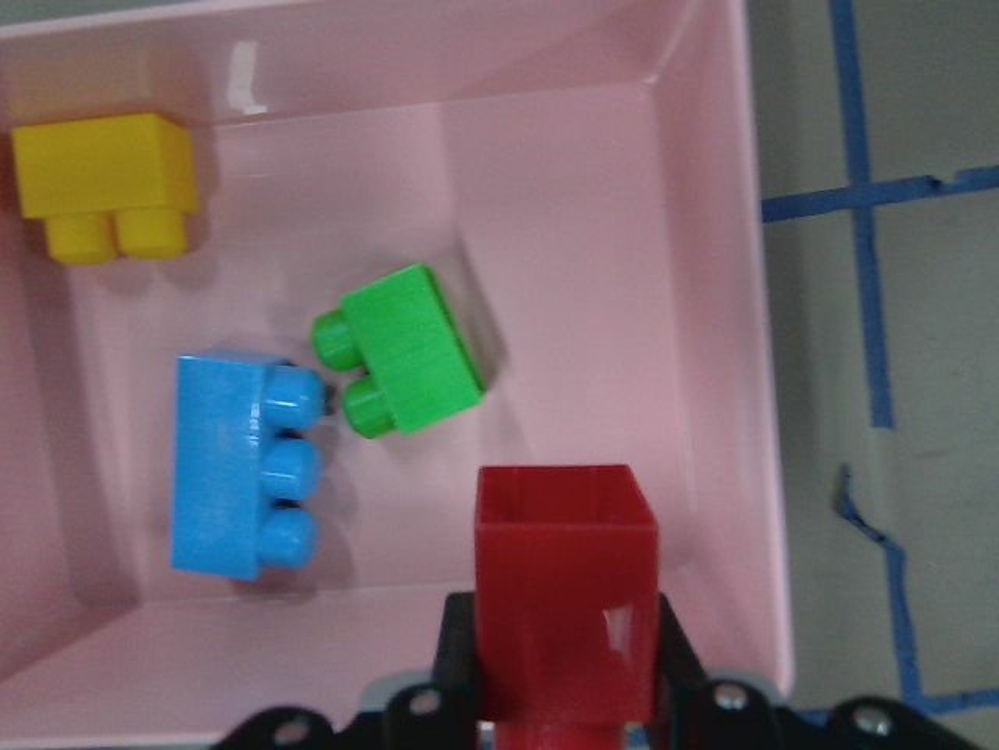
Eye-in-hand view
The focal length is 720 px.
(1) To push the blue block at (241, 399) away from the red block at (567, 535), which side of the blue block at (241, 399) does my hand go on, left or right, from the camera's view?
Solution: right
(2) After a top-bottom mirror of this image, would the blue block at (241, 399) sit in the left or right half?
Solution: left
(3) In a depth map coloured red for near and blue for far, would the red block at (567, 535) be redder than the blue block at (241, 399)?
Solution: yes
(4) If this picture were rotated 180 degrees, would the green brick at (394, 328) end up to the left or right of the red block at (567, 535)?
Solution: right
